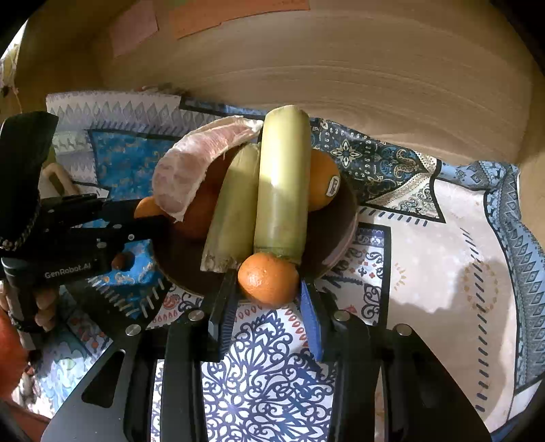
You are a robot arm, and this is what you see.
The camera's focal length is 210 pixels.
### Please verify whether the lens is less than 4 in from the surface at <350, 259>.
No.

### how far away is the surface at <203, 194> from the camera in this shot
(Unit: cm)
It's 16.0 cm away.

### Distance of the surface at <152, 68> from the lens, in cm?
25.5 cm.

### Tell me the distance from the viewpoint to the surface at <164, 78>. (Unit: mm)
269 mm or so.

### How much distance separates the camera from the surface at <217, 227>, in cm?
About 14.0 cm from the camera.

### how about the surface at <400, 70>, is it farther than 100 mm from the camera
Yes.

